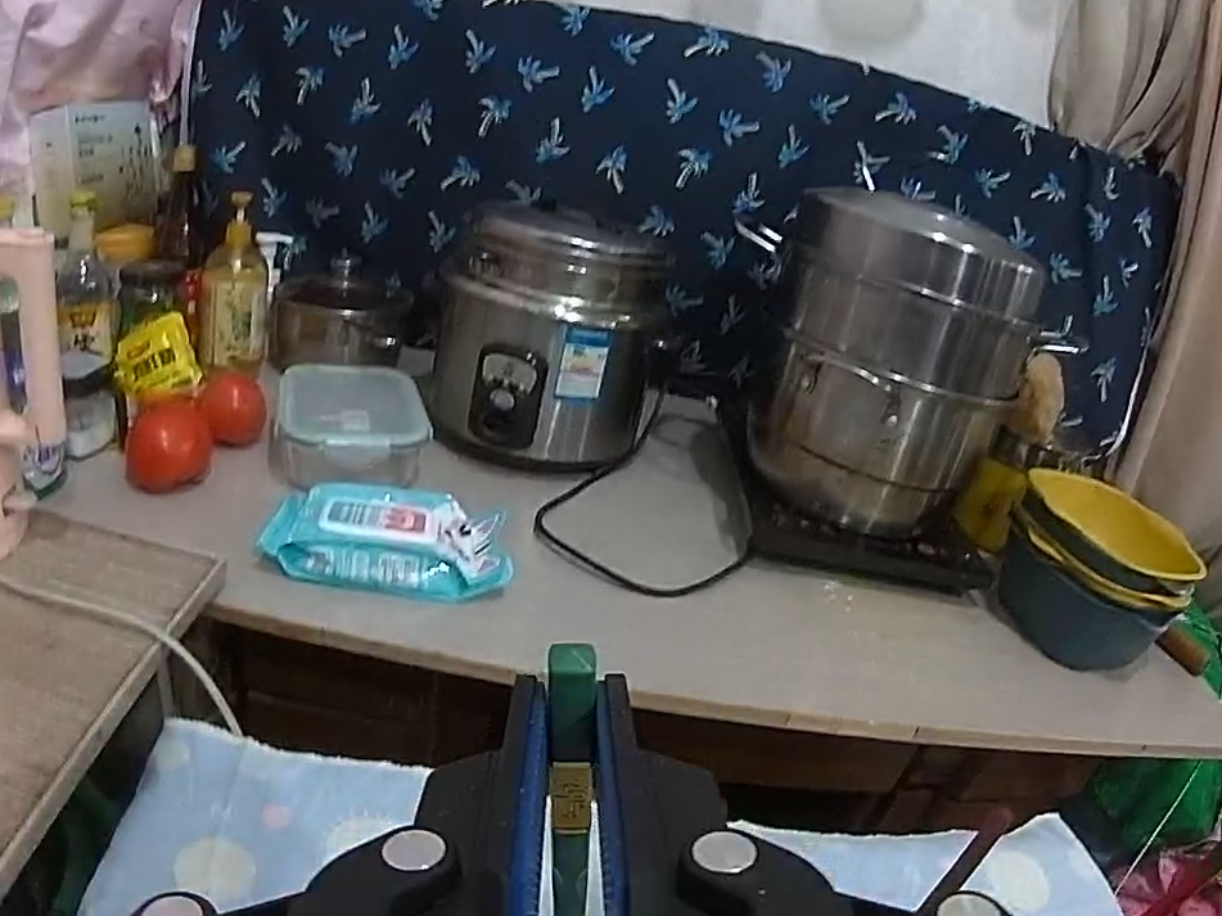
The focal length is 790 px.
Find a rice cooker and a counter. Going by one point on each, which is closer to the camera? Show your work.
Rice cooker: pixel (544, 359), depth ≈ 77.1 cm
Counter: pixel (697, 634), depth ≈ 64.1 cm
Comparison: 64.1 < 77.1
Closer to the camera: counter
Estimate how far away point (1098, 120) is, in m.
0.892
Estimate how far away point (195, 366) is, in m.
0.794
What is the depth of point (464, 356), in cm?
79.4
